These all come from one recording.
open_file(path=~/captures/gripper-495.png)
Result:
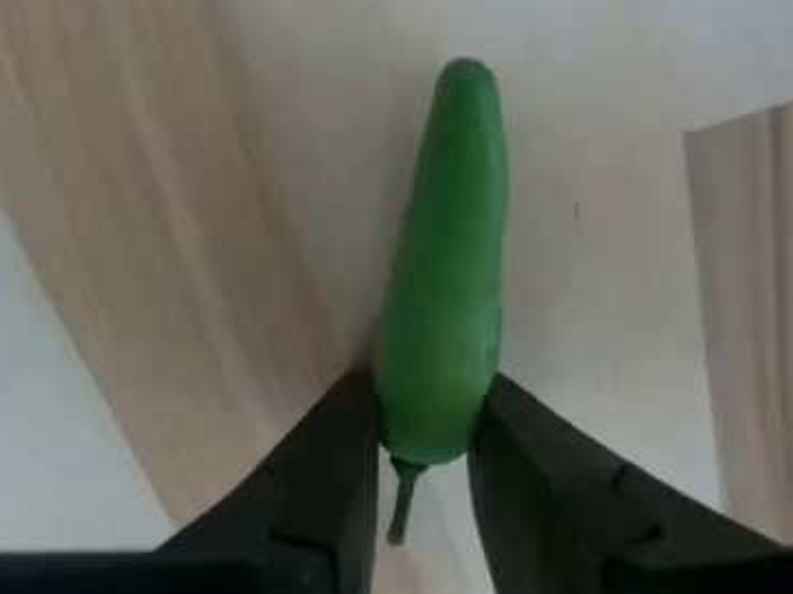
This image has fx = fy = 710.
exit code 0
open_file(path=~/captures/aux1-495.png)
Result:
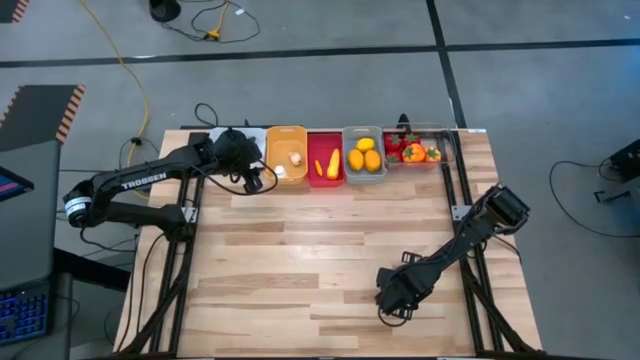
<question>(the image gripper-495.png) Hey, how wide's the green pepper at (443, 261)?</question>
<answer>About 1.6 cm</answer>
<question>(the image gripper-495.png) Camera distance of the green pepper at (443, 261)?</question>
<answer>About 8.8 cm</answer>
